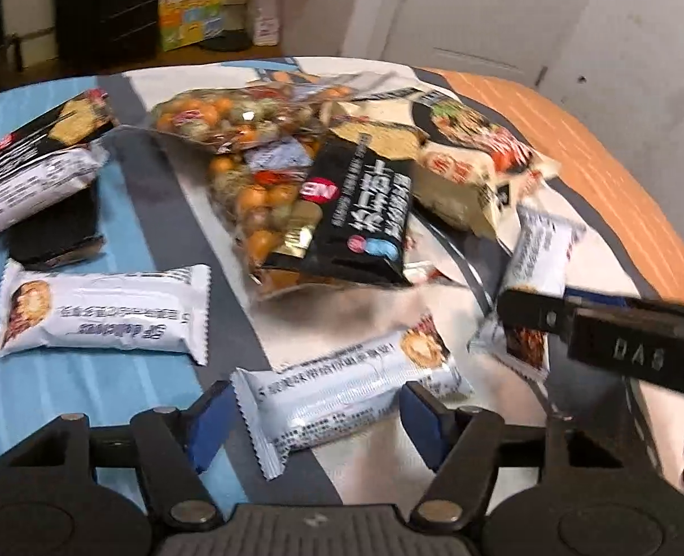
[request] Distance from the point at (26, 393) to the point at (334, 397) in centimeters? A rough figure will do.
[reply] That's roughly 13 centimeters.
[request] Please tell me the depth of the point at (549, 364) as seen from the camera. In centimeters, please. A rough figure will do.
[reply] It's 21 centimeters away.
[request] Which of the point at (476, 117) and the white snack bar at pixel (342, 389) is at the greater distance from the camera?
[reply] The point at (476, 117) is the more distant one.
[request] How far into the scene is the point at (334, 397), counting from the camera in centimeters? A rough figure will do.
[reply] Approximately 15 centimeters.
[request] Give the depth of the point at (297, 465) relative to the camera. In centimeters, please. A rough figure will do.
[reply] Roughly 15 centimeters from the viewpoint.
[request] Tell me the distance from the viewpoint to the point at (26, 393). In centimeters, please. A rough figure will do.
[reply] I'd estimate 14 centimeters.
[request] 20 centimeters: is the point at (155, 76) farther than that from the camera?
[reply] Yes.
